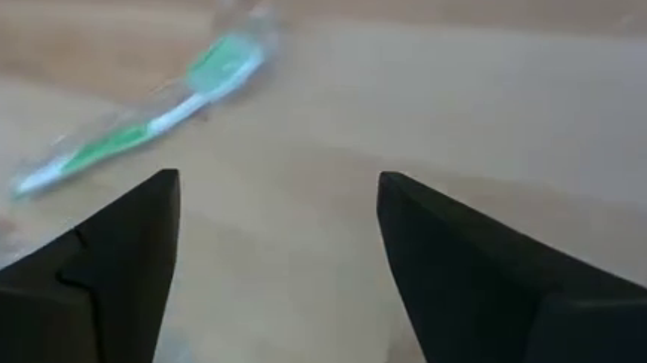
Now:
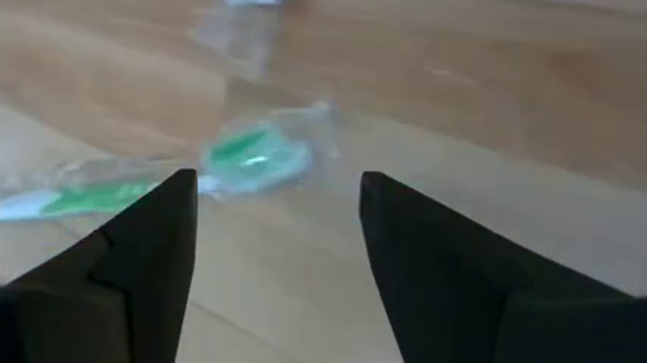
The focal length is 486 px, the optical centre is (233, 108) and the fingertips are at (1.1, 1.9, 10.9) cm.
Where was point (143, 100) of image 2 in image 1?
[143, 50]
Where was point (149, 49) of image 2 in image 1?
[147, 7]
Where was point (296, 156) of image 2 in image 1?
[256, 52]
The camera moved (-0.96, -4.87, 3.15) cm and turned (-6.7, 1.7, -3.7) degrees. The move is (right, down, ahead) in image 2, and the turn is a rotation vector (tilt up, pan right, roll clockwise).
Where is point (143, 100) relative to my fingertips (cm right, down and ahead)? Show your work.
In image 1: (143, 50)
Lens distortion: small
With the camera's turn undone = (143, 50) rotated by (6.7, -1.7, 3.7) degrees = (132, -16)
Parallax in y = -16 - 100 = -116 px
Pixels from centre = -16 - 108 = -124 px
Depth = (focal length · move down - pixels from centre · move ahead) / parallax = (486 · (-4.87) - (-124) · 3.15) / (-116) = (-2366.82 - (-390.6)) / (-116) = -1976.22 / (-116) = 17.0 cm
Right of the camera = (x - centre x) · depth / focal length = (143 - 233) · 17.0 / 486 = -3.1 cm
Down from the camera = (y - centre y) · depth / focal length = (100 - 108) · 17.0 / 486 = -0.3 cm
From the fingertips = (right, down, depth) - fingertips = (-3.1, -0.3, 17.0) - (1.1, 1.9, 10.9) = (-4.2, -2.2, 6.1) cm
Between the fingers? no
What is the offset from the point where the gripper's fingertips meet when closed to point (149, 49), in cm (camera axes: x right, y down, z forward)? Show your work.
In image 1: (147, 7)
Lens distortion: small
With the camera's turn undone = (147, 7) rotated by (6.7, -1.7, 3.7) degrees = (138, -61)
Parallax in y = -61 - 49 = -110 px
Pixels from centre = -61 - 108 = -169 px
Depth = (focal length · move down - pixels from centre · move ahead) / parallax = (486 · (-4.87) - (-169) · 3.15) / (-110) = (-2366.82 - (-532.35)) / (-110) = -1834.47 / (-110) = 16.7 cm
Right of the camera = (x - centre x) · depth / focal length = (149 - 233) · 16.7 / 486 = -2.9 cm
Down from the camera = (y - centre y) · depth / focal length = (49 - 108) · 16.7 / 486 = -2.0 cm
From the fingertips = (right, down, depth) - fingertips = (-2.9, -2.0, 16.7) - (1.1, 1.9, 10.9) = (-4.0, -3.9, 5.8) cm
Between the fingers? no
